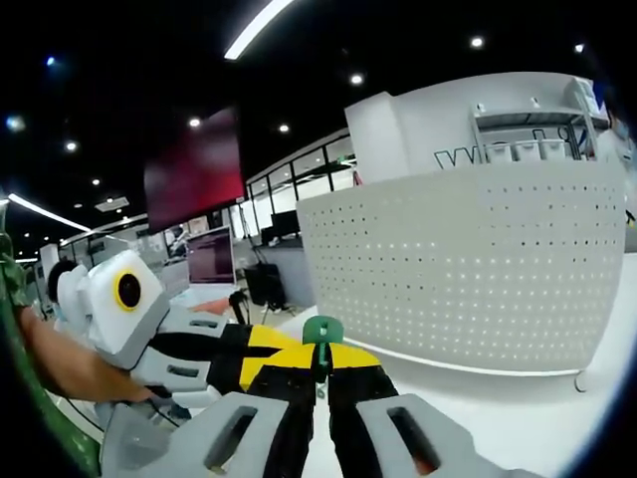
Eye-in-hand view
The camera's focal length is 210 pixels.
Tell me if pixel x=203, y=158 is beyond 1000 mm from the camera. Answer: no
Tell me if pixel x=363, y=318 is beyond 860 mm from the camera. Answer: no
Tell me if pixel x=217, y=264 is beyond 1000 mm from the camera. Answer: no
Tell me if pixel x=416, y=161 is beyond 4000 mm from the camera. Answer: no
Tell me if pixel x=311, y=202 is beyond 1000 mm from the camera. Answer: no
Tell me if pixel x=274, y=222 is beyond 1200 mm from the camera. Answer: yes
